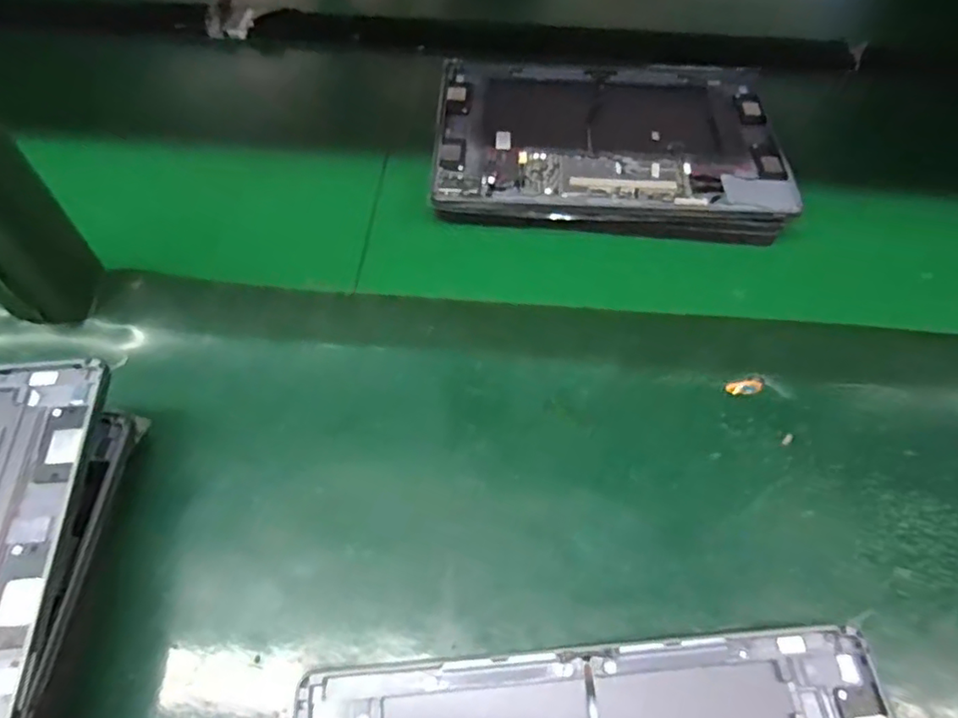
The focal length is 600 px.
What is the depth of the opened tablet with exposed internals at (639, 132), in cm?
45.7
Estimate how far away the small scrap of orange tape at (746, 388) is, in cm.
35.9
